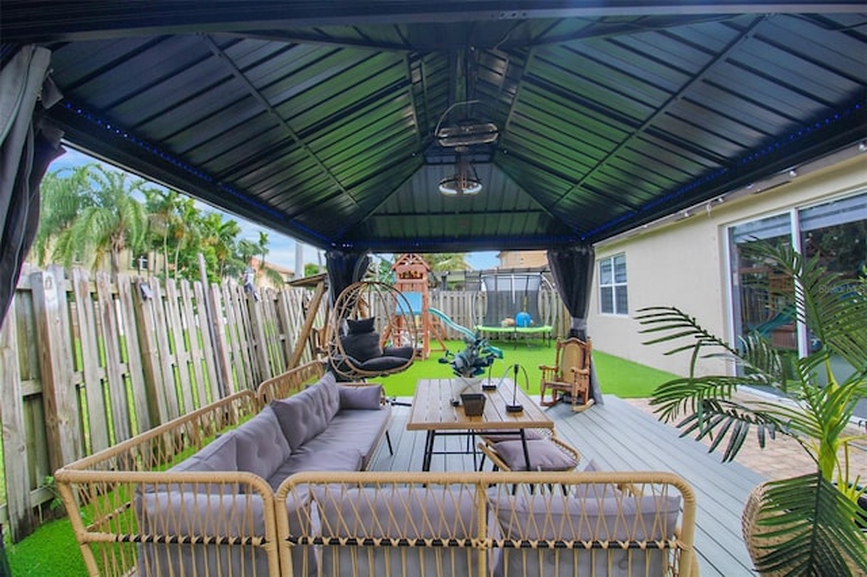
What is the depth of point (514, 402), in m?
3.230
